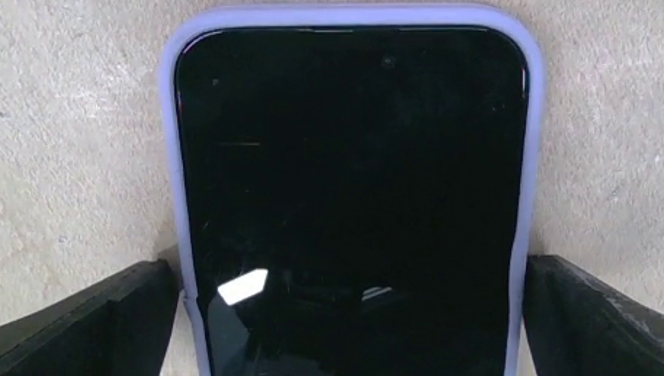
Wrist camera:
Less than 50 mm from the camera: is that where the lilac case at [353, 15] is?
no
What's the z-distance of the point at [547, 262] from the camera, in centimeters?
Around 13.7 cm.
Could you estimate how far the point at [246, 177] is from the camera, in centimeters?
About 13.5 cm.
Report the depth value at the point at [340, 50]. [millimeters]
Somewhere near 123 mm.
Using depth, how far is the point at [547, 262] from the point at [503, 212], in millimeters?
They're about 15 mm apart.
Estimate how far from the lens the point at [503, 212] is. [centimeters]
Close to 13.5 cm.
